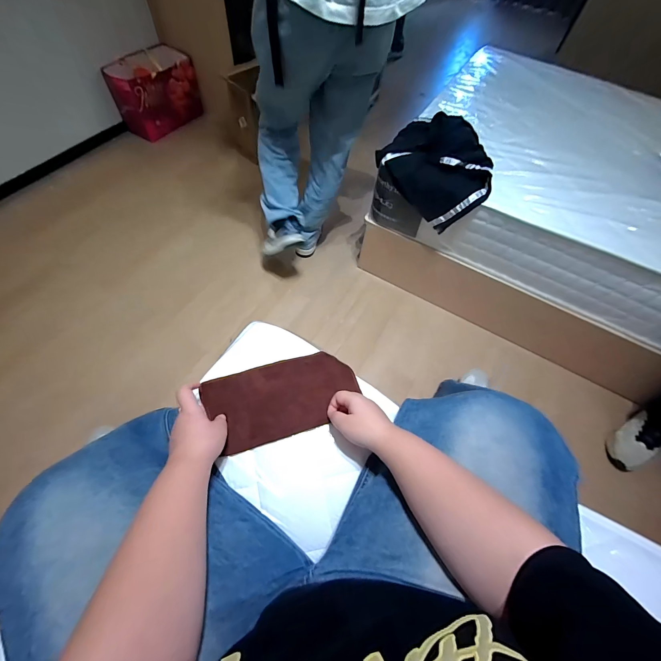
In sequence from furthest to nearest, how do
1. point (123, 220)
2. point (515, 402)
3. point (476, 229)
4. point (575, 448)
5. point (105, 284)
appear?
point (123, 220), point (105, 284), point (575, 448), point (476, 229), point (515, 402)

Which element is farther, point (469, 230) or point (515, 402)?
point (469, 230)

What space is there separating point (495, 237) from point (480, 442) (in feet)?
2.450

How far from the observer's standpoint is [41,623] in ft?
1.137

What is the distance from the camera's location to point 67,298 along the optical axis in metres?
1.206

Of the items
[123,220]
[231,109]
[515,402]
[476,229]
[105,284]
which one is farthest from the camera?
[231,109]

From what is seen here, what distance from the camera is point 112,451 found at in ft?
1.628

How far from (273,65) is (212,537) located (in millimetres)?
1071

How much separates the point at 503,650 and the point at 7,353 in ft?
5.060

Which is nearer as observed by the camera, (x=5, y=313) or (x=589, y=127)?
(x=5, y=313)

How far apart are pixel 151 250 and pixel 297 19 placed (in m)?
1.028

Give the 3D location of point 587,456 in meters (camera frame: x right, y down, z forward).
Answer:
(0.882, 0.432, 1.099)

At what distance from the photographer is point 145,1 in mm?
1679

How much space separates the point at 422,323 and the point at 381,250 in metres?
0.346

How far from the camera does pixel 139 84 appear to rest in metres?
1.569

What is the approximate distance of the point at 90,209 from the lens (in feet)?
4.855

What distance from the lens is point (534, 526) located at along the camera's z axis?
1.183 feet

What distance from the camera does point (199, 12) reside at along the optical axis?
154.5cm

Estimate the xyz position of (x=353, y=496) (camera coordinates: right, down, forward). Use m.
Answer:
(0.039, 0.274, 0.530)

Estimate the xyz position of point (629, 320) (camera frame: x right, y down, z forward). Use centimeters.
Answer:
(92.1, -3.0, 98.7)

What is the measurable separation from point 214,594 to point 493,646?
0.304 meters

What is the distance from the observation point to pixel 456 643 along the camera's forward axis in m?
0.239

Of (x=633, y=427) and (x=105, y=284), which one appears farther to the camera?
(x=105, y=284)
